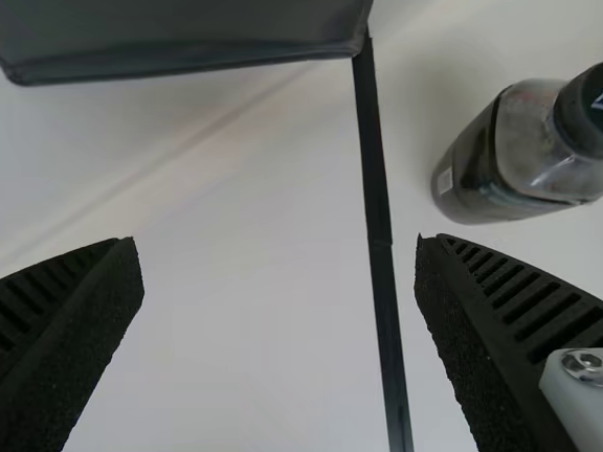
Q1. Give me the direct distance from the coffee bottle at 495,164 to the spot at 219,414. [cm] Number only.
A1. 25.3

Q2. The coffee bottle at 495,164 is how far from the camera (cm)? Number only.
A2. 21.2

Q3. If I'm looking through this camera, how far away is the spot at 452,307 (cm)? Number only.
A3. 9.0

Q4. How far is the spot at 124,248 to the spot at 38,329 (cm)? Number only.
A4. 3.2

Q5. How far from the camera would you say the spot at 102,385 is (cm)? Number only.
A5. 30.7

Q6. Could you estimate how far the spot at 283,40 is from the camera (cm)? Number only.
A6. 31.6

